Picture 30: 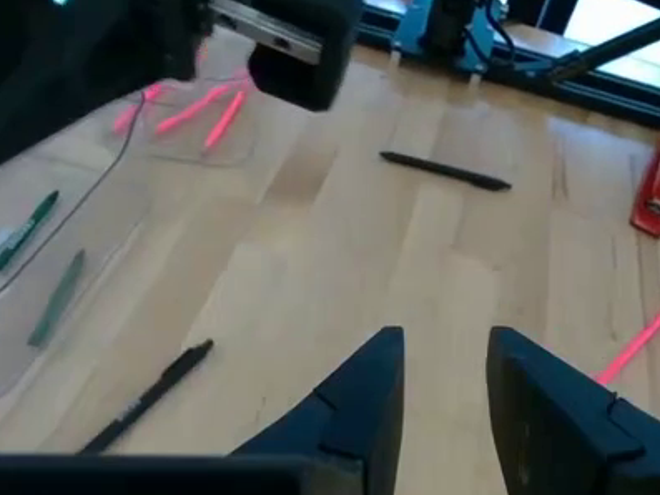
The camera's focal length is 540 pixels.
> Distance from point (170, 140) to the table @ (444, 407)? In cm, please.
about 37.5 centimetres
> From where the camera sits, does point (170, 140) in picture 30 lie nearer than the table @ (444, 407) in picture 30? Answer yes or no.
no
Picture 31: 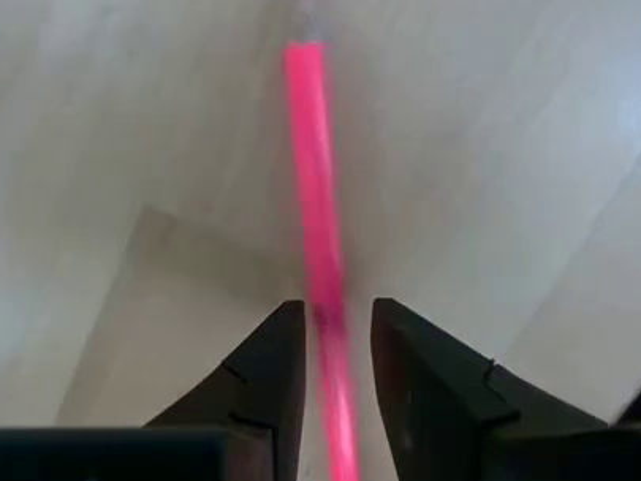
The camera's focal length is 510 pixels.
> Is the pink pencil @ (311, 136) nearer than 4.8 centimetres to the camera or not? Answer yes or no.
no
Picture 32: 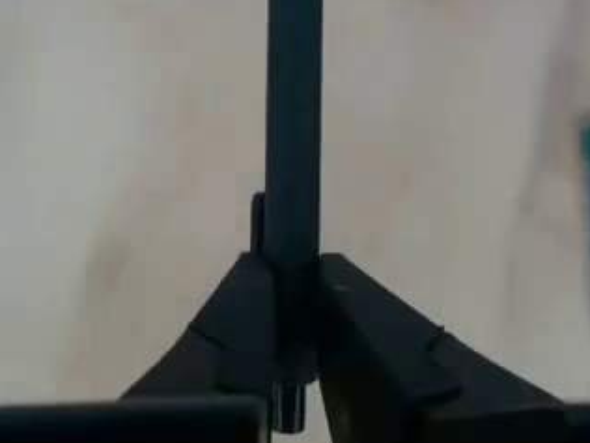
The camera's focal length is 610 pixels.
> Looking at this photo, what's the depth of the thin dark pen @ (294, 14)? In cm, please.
about 9.6 centimetres
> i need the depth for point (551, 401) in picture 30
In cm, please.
about 6.8 centimetres
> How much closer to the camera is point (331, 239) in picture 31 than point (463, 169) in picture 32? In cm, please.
12.0 centimetres
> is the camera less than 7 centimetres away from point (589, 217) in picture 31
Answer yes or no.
no
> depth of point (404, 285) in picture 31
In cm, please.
about 12.3 centimetres
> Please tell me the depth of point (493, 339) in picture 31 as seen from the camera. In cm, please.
about 13.4 centimetres
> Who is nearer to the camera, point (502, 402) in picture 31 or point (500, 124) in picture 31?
point (502, 402) in picture 31
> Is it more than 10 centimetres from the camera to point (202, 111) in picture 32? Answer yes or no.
yes
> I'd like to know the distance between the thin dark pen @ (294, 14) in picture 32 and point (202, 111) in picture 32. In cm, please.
about 11.7 centimetres
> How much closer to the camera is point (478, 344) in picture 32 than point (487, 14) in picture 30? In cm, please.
45.2 centimetres
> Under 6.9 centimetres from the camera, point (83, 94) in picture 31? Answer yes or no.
no
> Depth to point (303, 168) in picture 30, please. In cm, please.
about 55.9 centimetres
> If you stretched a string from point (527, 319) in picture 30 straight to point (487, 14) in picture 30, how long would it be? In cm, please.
about 42.6 centimetres
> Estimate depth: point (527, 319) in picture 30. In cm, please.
about 46.1 centimetres
